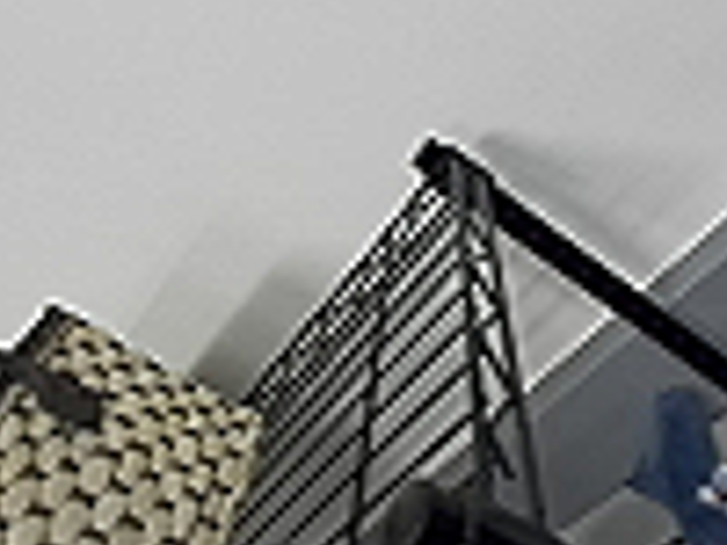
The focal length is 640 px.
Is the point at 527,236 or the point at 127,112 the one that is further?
the point at 127,112

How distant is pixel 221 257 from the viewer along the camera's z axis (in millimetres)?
594

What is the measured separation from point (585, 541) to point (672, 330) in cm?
27.5

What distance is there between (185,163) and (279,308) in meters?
0.158

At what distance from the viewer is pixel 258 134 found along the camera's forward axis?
53.7cm

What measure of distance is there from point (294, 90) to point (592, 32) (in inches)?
9.02

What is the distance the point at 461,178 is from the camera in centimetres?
38.1

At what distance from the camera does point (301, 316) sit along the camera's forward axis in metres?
0.613

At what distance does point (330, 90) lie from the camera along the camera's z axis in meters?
0.492

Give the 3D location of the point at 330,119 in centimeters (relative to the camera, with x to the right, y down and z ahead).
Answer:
(-2.5, -12.3, 51.1)

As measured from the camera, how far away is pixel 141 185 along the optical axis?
571mm

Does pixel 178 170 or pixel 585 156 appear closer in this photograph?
pixel 585 156

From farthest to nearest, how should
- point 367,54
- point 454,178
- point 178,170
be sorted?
1. point 178,170
2. point 367,54
3. point 454,178

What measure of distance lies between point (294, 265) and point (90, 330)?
0.196m

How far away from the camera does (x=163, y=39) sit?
512mm

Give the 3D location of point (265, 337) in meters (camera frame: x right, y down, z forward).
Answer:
(-0.095, 0.064, 0.630)

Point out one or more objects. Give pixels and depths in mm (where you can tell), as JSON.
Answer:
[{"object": "basket", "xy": [83, 483], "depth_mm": 372}, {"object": "level", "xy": [396, 337]}]

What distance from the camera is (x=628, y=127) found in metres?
0.435
